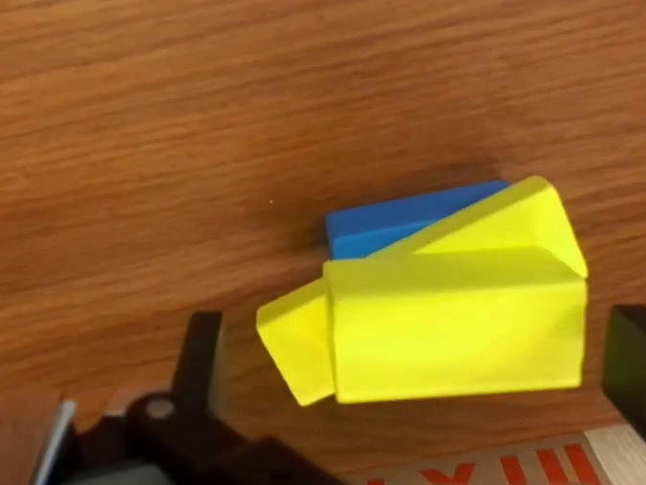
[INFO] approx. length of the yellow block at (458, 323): 59 millimetres.
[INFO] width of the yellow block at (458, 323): 35 millimetres.
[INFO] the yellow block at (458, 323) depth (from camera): 167 millimetres.
